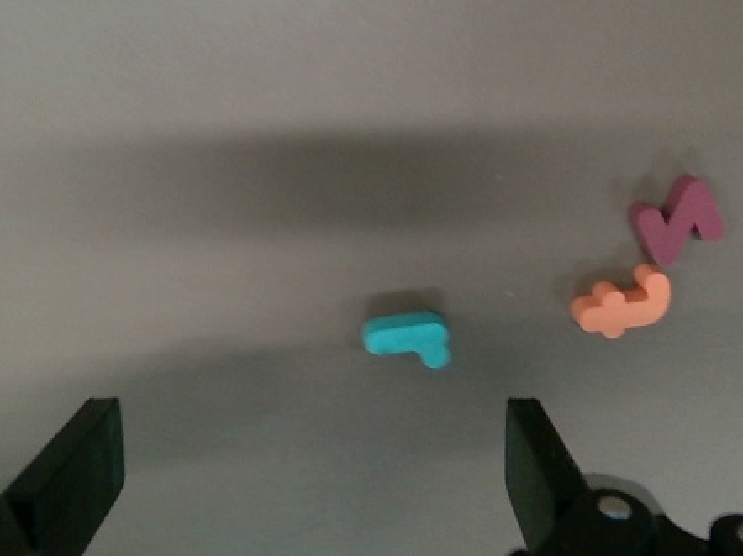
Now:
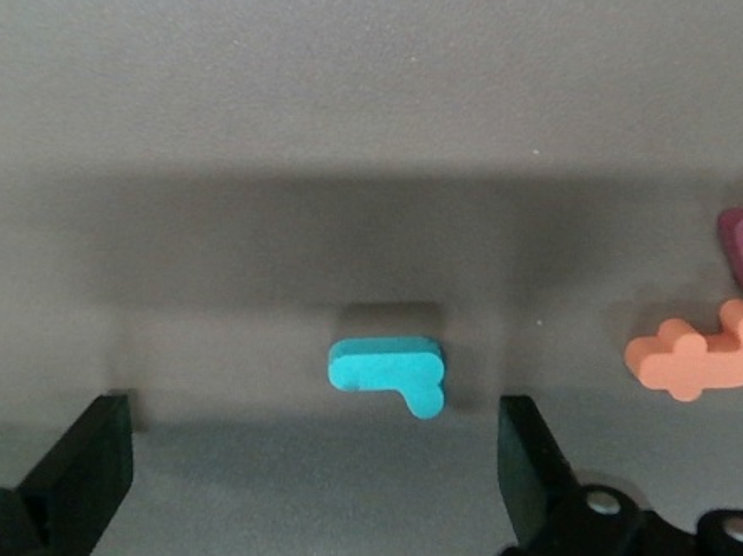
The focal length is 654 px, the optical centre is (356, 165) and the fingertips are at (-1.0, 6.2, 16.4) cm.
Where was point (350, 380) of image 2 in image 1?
[381, 347]
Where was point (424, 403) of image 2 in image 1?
[434, 358]
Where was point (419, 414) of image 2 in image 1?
[431, 365]
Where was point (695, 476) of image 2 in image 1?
[623, 388]
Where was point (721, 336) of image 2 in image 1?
[635, 291]
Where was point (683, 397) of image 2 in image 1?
[611, 335]
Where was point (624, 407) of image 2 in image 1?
[572, 346]
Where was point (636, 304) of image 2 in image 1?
[576, 275]
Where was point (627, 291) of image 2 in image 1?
[570, 265]
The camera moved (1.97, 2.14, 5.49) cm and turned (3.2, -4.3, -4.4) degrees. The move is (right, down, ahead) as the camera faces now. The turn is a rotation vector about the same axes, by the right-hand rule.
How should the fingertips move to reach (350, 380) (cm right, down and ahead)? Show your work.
Same point in image 1: (381, 347)
Lens distortion: small
With the camera's turn undone = (381, 347) rotated by (-3.2, 4.3, 4.4) degrees = (415, 391)
Parallax in x = 415 − 350 = 65 px
Pixels from centre = 415 − 356 = 59 px
Depth = (focal length × move right − pixels from centre × move ahead) / parallax = (654 × 1.97 − 59 × 5.49) / 65 = (1288.38 − 323.91) / 65 = 964.47 / 65 = 14.8 cm
Right of the camera = (x − centre x) × depth / focal length = (350 − 356) × 14.8 / 654 = -0.1 cm
Down from the camera = (y − centre y) × depth / focal length = (380 − 165) × 14.8 / 654 = 4.9 cm
From the fingertips = (right, down, depth) − fingertips = (-0.1, 4.9, 14.8) − (-1.0, 6.2, 16.4) = (0.9, -1.3, -1.6) cm
Is that point where the fingertips would close? maybe
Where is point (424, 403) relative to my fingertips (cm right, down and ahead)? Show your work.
Same point in image 1: (434, 358)
Lens distortion: small
With the camera's turn undone = (434, 358) rotated by (-3.2, 4.3, 4.4) degrees = (469, 408)
Parallax in x = 469 − 424 = 45 px
Pixels from centre = 469 − 356 = 113 px
Depth = (focal length × move right − pixels from centre × move ahead) / parallax = (654 × 1.97 − 113 × 5.49) / 45 = (1288.38 − 620.37) / 45 = 668.01 / 45 = 14.8 cm
Right of the camera = (x − centre x) × depth / focal length = (424 − 356) × 14.8 / 654 = 1.5 cm
Down from the camera = (y − centre y) × depth / focal length = (403 − 165) × 14.8 / 654 = 5.4 cm
From the fingertips = (right, down, depth) − fingertips = (1.5, 5.4, 14.8) − (-1.0, 6.2, 16.4) = (2.5, -0.8, -1.6) cm
Is that point where the fingertips would close? maybe
